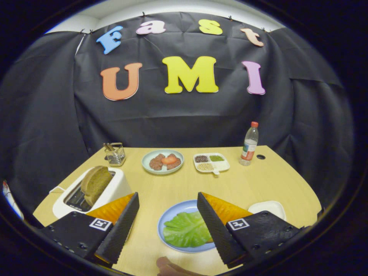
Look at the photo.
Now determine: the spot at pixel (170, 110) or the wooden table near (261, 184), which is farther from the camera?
the spot at pixel (170, 110)
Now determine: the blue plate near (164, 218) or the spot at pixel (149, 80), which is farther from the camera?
the spot at pixel (149, 80)
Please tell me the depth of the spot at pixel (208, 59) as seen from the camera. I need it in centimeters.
66.0 centimeters
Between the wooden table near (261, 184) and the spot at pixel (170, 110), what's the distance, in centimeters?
70.1 centimeters
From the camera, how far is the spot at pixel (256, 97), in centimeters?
75.2 centimeters
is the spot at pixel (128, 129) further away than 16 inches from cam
yes
